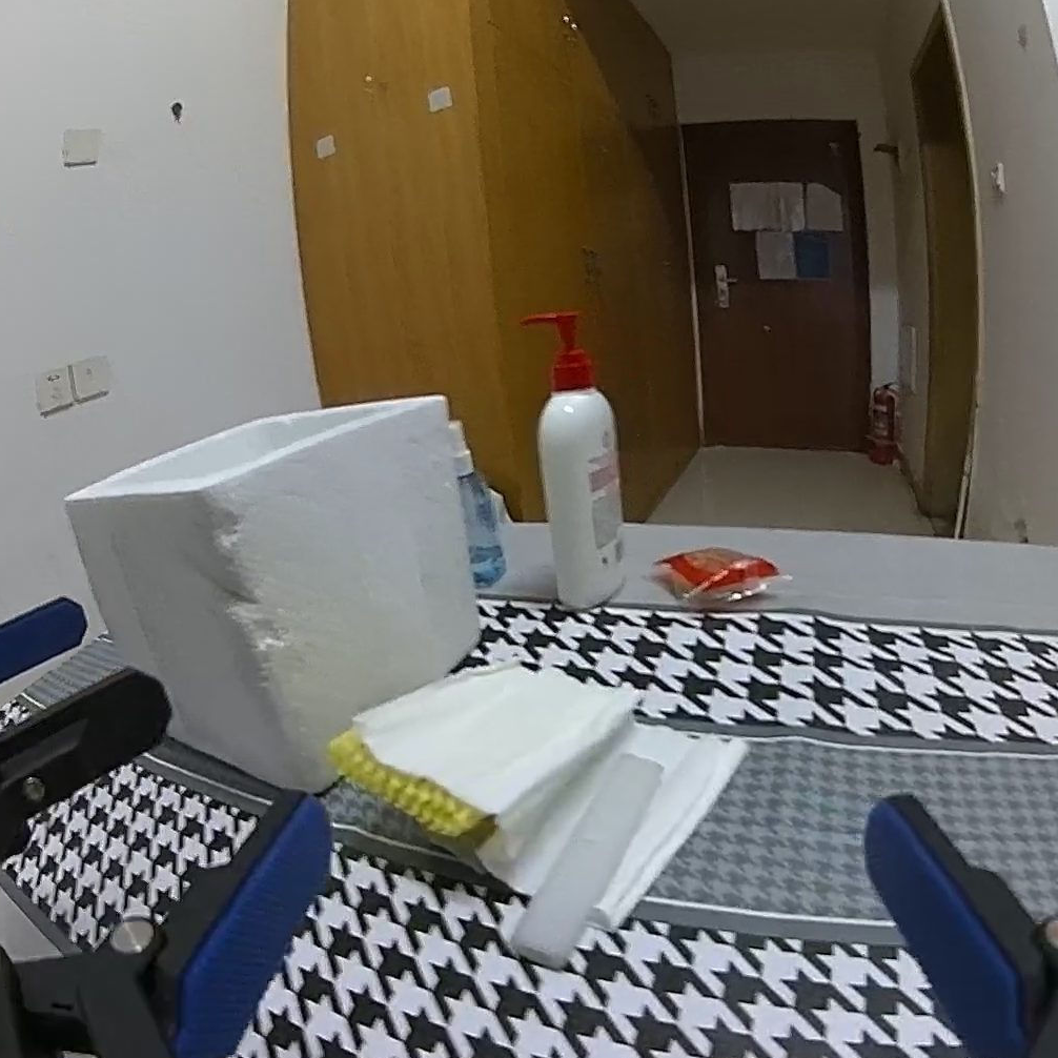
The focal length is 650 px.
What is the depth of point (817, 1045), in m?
0.162
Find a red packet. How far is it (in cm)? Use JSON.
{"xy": [717, 572], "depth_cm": 42.5}
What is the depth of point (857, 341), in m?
3.287
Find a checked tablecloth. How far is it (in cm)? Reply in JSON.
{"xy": [807, 1012], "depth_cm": 17.4}
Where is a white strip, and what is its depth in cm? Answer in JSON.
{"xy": [586, 870], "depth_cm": 23.2}
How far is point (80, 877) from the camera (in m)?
0.231
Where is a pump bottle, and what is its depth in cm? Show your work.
Pixel: (583, 496)
Edges: (563, 312), (594, 606)
Size in the image = √((594 − 563)² + (606 − 312)²) = 296 px
Actual size ≈ 19.8 cm
Distance from the camera = focal length × actual size / size in the image = 650 × 19.8 / 296 = 43.5 cm
